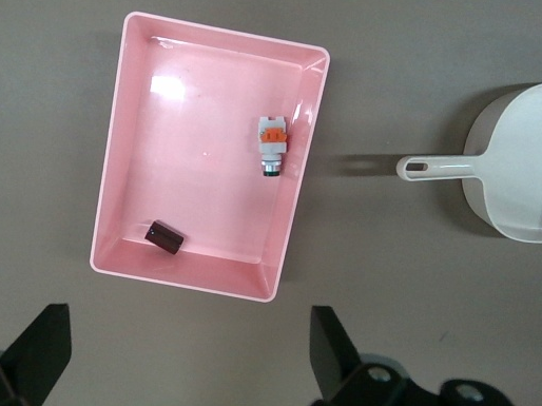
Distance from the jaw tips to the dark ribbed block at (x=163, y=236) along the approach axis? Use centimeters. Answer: 43.0 cm
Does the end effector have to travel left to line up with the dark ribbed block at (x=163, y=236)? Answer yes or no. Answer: Yes
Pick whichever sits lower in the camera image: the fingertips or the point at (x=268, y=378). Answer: The point at (x=268, y=378)
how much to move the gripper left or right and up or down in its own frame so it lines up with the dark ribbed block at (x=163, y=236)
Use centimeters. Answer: Left by 6.7 cm, down by 6.5 cm
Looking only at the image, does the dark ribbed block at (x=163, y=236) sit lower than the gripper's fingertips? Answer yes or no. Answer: No
